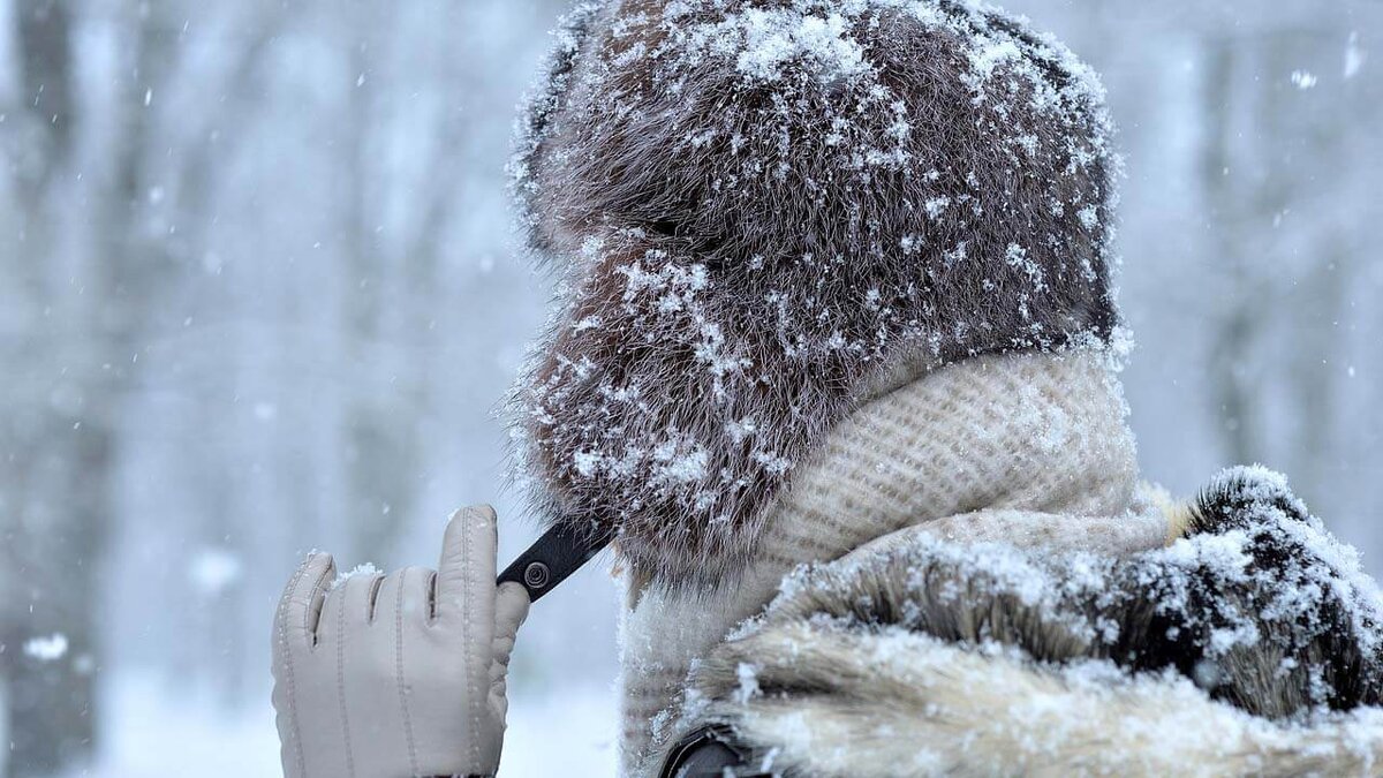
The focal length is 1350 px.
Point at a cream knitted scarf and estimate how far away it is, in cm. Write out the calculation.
Location: (912, 476)
Edge pixels: (621, 651), (1119, 393)
Apparent span = sqrt((1119 - 621)**2 + (651 - 393)**2) = 561 px
Physical span ~ 25.0 cm
Distance from the camera = focal length * physical span / apparent span = 1350 * 25.0 / 561 = 60.2 cm
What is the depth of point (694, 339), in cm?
59.7
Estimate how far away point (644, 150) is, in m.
0.604
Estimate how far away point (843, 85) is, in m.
0.592
